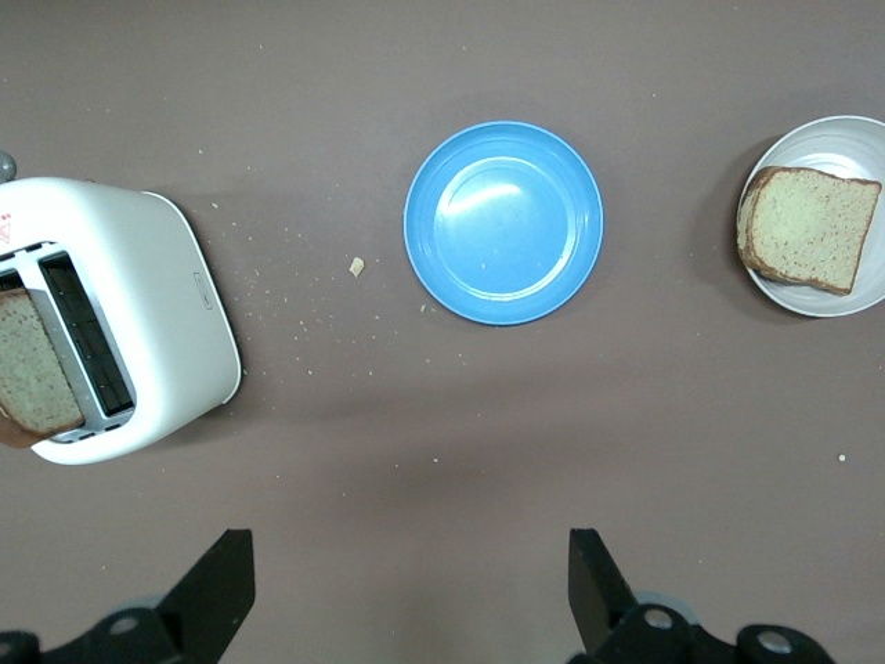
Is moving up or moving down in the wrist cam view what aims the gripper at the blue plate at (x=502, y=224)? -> up
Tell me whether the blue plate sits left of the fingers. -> no
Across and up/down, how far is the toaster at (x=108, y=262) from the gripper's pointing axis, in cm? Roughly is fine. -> left: 25, then up: 10
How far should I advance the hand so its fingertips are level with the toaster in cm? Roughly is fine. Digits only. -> 25
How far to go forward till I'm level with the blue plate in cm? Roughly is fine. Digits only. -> 39
